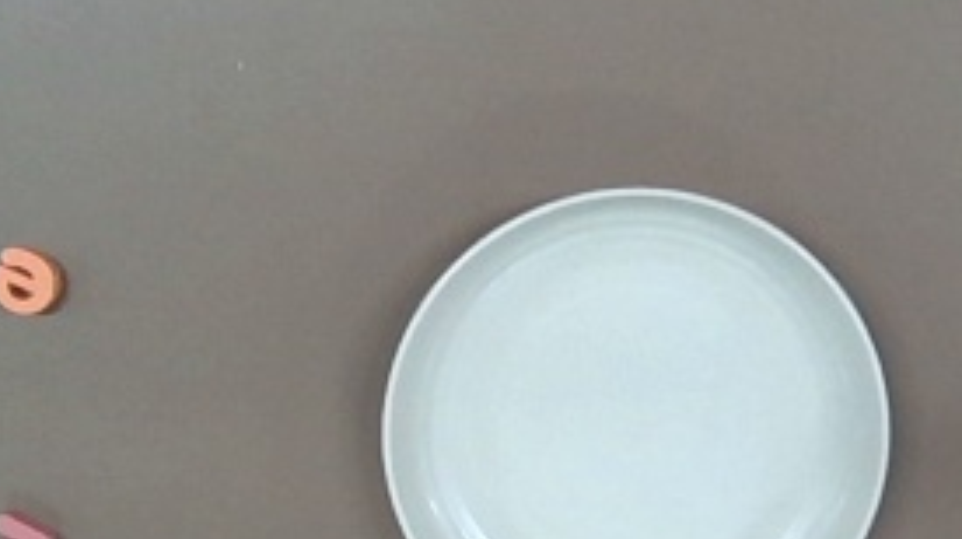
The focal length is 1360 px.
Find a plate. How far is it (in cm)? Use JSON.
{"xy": [638, 404], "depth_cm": 54.9}
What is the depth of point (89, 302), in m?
0.543
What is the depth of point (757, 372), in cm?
54.4
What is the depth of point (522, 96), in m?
0.525
